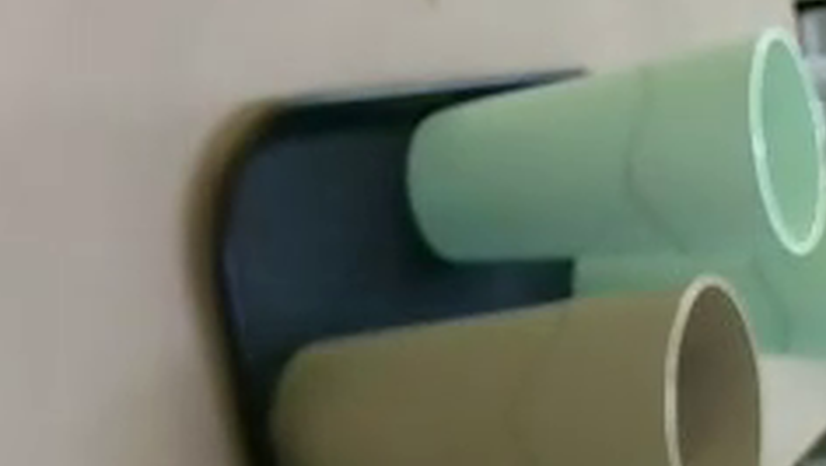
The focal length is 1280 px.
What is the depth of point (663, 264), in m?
0.630
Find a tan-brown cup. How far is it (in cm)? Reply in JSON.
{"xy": [589, 418], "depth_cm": 37.7}
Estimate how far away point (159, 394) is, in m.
0.398
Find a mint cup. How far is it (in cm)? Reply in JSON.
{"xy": [691, 155], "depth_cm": 46.4}
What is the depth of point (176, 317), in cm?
40.8
